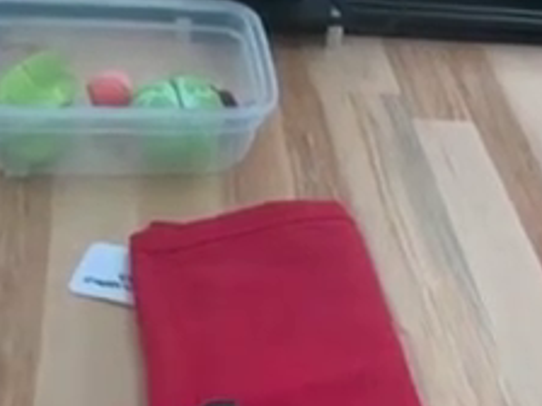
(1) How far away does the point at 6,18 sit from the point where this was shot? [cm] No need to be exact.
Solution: Its depth is about 49 cm.
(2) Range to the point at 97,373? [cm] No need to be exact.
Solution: That's 35 cm.
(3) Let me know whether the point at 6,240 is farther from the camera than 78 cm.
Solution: no
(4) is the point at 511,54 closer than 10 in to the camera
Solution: no
